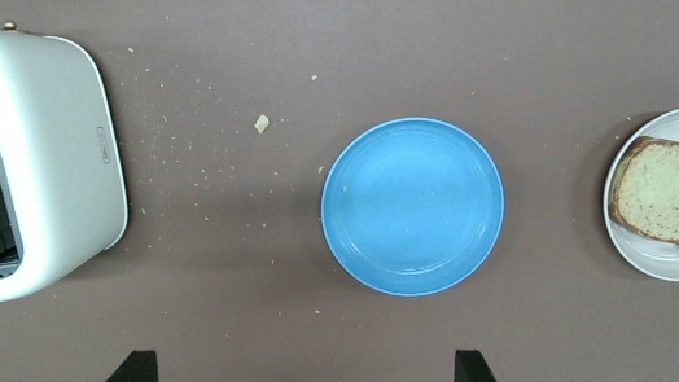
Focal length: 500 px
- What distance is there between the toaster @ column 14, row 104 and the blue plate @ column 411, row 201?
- Somewhere around 38.4 centimetres.
